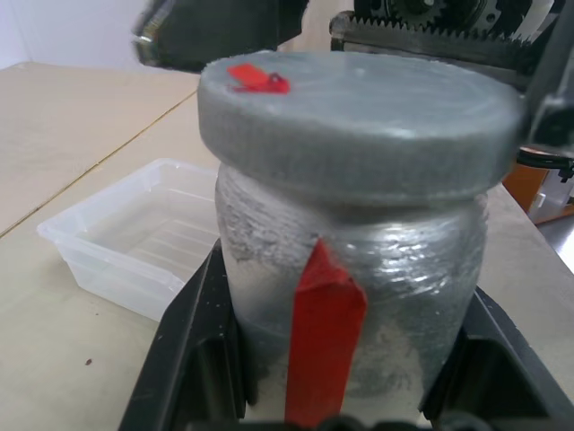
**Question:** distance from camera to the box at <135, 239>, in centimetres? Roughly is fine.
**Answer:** 23 centimetres.

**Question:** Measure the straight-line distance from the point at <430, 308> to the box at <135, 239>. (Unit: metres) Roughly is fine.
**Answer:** 0.21 metres.

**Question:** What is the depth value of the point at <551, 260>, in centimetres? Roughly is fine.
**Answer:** 22 centimetres.

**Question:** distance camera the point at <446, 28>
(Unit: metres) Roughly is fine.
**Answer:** 0.09 metres.

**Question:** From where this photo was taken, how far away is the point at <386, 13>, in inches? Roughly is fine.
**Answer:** 4 inches.

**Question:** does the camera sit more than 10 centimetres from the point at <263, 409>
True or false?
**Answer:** False.

